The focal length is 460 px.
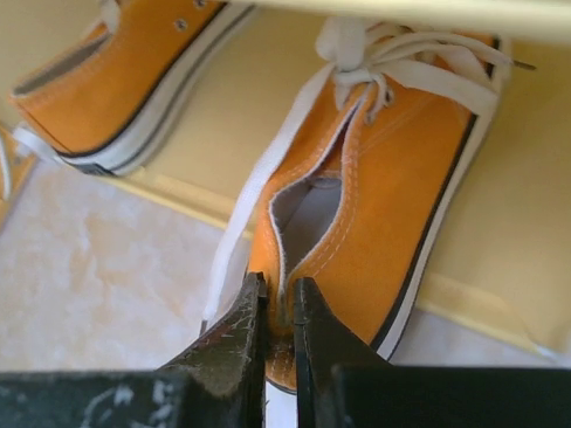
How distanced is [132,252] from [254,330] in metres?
0.179

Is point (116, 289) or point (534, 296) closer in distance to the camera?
point (534, 296)

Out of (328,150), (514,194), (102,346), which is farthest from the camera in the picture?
(102,346)

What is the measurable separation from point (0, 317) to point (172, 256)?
0.112 m

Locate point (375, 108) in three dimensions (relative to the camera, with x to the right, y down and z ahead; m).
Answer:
(0.033, -0.039, 0.168)

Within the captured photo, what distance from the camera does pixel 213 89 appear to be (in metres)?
0.294

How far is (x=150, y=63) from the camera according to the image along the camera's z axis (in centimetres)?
26.4

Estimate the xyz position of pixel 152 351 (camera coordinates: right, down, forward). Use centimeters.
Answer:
(-6.6, 6.8, 22.7)

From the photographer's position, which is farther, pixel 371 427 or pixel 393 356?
pixel 393 356

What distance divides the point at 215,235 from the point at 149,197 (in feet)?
0.181

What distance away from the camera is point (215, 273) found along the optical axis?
22.5cm

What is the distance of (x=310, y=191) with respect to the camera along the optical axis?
17.0cm

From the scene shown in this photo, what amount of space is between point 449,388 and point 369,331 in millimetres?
117

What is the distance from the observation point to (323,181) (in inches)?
6.60

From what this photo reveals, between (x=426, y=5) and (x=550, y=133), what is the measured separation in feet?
0.566

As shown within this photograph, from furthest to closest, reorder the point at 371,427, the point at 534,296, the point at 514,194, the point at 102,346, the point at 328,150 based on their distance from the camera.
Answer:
1. the point at 102,346
2. the point at 514,194
3. the point at 534,296
4. the point at 328,150
5. the point at 371,427

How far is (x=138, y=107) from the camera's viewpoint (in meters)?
0.262

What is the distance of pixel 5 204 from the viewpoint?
0.299 metres

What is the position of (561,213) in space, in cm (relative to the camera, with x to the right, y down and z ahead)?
(12.0, 0.0, 19.4)

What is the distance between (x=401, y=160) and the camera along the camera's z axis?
6.68 inches

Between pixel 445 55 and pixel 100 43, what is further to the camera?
pixel 100 43

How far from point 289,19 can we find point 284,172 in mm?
181

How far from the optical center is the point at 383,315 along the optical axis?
150 millimetres
